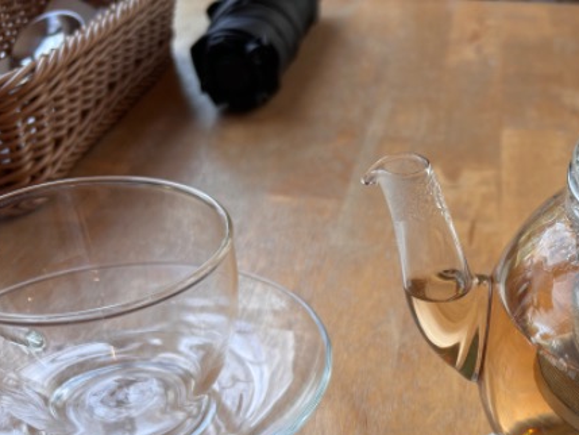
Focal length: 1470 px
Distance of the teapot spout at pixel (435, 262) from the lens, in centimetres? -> ~45.6cm.
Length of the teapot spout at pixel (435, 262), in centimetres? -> ~7.4cm.
